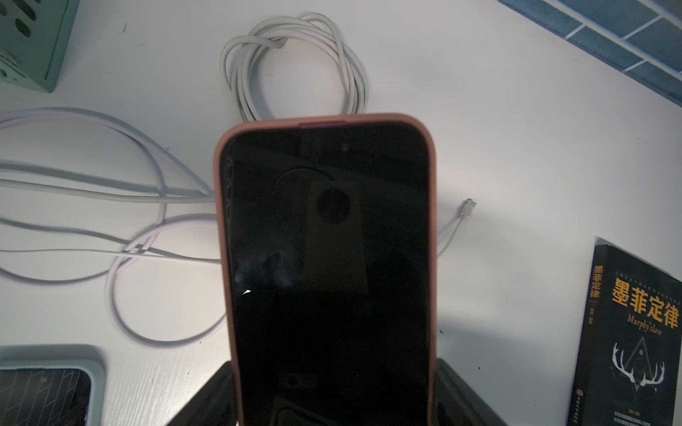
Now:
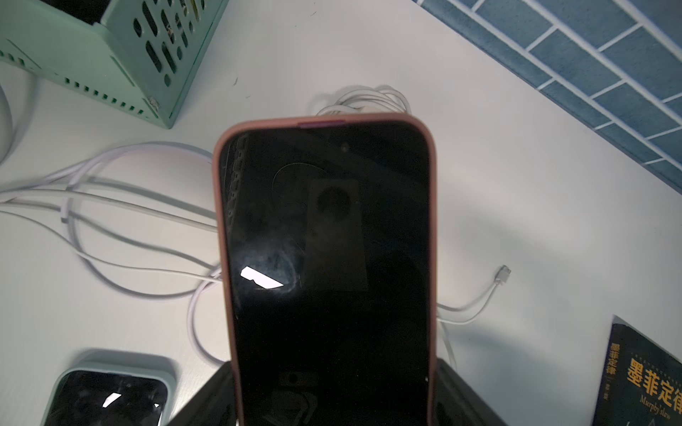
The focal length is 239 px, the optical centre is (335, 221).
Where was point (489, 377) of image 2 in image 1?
[462, 318]
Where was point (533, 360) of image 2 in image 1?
[510, 295]
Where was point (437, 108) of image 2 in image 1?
[377, 35]
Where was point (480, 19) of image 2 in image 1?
out of view
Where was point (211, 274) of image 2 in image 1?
[125, 248]
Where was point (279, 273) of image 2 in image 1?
moved
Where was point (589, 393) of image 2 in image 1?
[574, 321]
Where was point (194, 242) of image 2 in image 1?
[102, 217]
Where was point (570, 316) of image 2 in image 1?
[548, 244]
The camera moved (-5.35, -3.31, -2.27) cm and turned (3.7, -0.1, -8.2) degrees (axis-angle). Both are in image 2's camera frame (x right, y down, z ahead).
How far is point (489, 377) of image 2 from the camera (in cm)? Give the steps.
Match in image 1: (462, 318)
Lens distortion: small, but non-square pixels can throw off triangulation
Depth ≈ 26.3 cm
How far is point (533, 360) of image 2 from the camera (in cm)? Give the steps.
Match in image 1: (510, 295)
Lens distortion: small, but non-square pixels can throw off triangulation
Depth ≈ 28.3 cm
